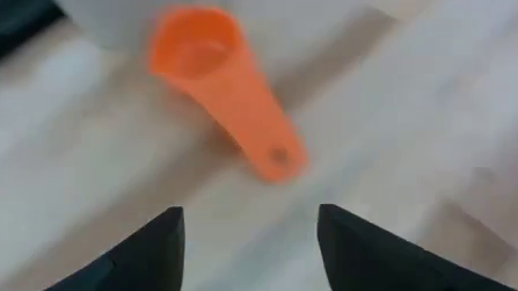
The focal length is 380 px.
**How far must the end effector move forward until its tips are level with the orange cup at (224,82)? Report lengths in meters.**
0.124 meters

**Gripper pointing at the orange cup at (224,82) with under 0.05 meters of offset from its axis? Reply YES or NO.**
YES

